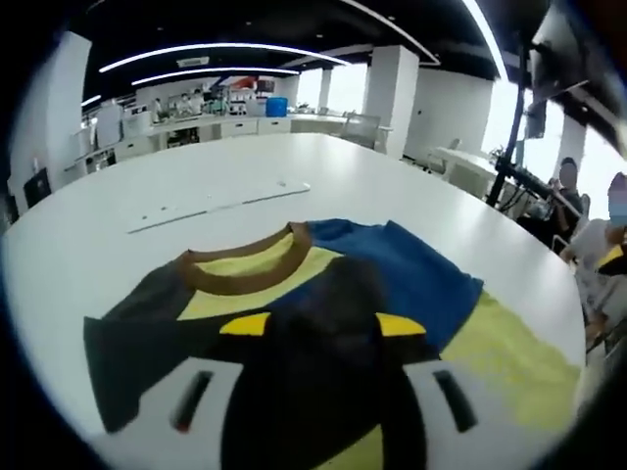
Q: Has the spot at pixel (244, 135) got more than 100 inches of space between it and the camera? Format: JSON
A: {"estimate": false}
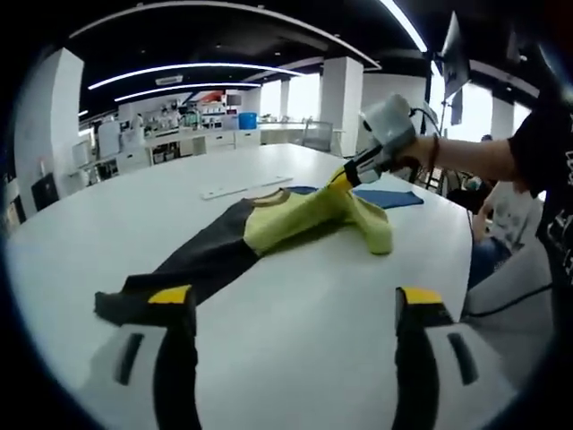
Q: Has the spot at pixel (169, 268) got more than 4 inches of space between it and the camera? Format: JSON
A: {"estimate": true}
